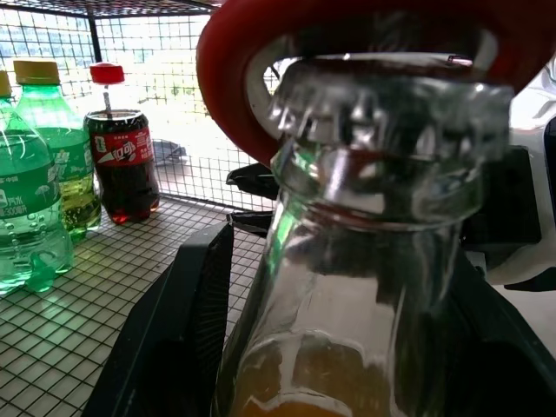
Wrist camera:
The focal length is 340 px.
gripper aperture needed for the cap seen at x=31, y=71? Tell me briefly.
1.9 cm
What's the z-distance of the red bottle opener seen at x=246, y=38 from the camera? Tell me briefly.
Depth: 5.7 cm.
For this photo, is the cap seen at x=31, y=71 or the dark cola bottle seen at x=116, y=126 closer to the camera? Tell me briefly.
That's the cap.
